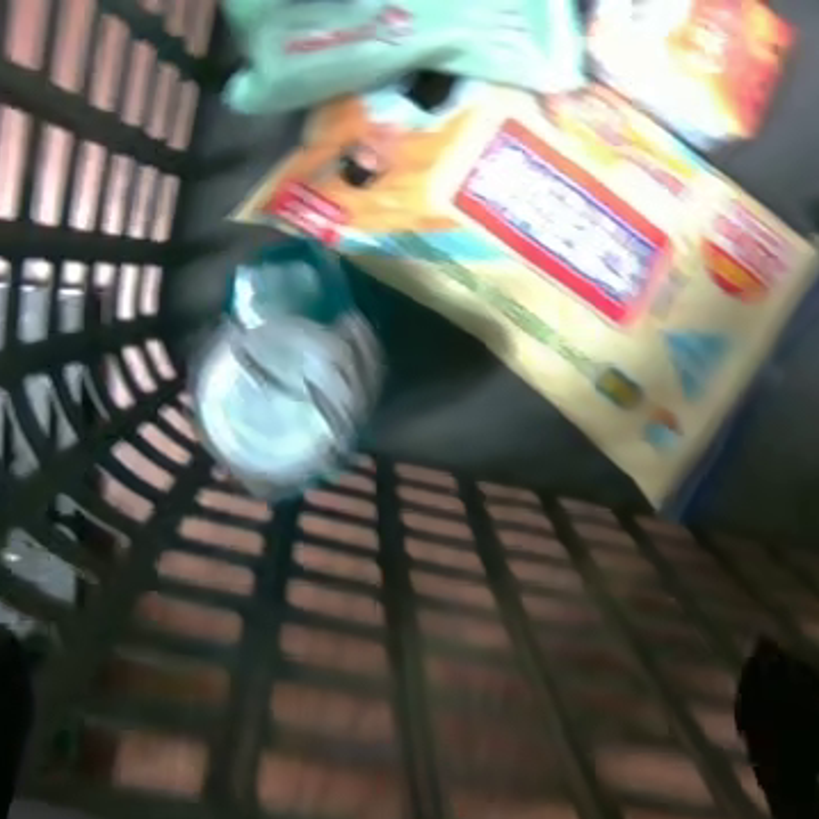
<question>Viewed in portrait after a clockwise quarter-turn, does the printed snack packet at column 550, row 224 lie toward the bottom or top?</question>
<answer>Bottom.</answer>
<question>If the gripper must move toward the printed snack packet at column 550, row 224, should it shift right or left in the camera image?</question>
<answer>Right.</answer>
